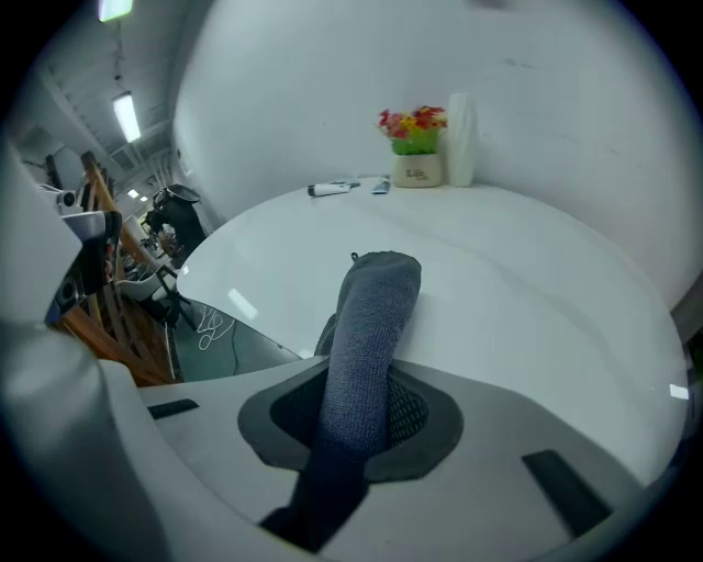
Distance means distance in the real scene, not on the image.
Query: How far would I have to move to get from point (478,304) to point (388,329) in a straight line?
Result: about 100 mm
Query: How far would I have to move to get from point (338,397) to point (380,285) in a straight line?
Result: about 68 mm
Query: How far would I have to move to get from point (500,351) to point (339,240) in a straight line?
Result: about 230 mm
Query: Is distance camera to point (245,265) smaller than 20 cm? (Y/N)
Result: N
